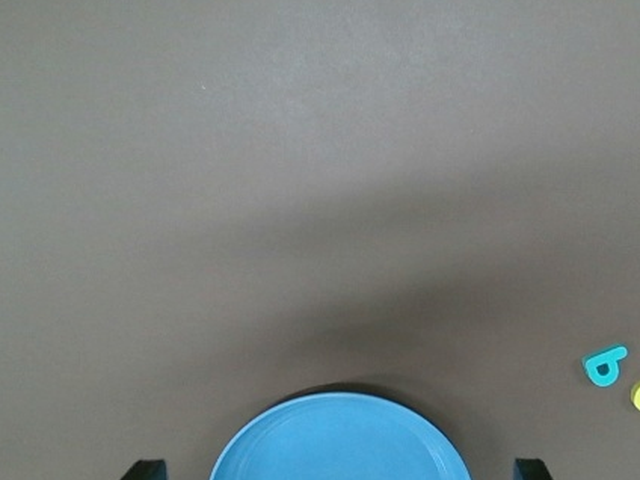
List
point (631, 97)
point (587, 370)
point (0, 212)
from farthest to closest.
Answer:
point (0, 212)
point (587, 370)
point (631, 97)

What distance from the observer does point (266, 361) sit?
0.431m

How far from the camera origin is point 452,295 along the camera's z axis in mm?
408

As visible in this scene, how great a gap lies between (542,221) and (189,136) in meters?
0.248

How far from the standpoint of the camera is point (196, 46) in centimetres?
39.5

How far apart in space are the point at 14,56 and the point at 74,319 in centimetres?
18.3

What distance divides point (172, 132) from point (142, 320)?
0.137 metres

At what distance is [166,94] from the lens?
402 mm

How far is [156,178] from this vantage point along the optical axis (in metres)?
0.414

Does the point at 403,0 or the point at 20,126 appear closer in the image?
the point at 403,0

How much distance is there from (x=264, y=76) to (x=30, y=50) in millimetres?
155

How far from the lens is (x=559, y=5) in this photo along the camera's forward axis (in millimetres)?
367

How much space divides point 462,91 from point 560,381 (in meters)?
0.220

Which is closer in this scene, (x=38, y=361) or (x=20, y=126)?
(x=20, y=126)

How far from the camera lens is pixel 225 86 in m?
0.398

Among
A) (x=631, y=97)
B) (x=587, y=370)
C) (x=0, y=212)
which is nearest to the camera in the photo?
(x=631, y=97)

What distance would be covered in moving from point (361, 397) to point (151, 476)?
0.910 feet

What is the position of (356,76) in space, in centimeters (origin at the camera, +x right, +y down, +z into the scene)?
(2.5, -10.8, 38.8)

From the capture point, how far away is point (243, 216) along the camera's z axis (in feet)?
1.354

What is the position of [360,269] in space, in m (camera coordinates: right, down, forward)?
(0.029, 0.021, 0.412)

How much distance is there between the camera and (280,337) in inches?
16.80

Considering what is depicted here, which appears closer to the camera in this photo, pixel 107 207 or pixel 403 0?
pixel 403 0

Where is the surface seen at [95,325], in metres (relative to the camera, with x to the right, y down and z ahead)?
(-0.160, 0.062, 0.438)
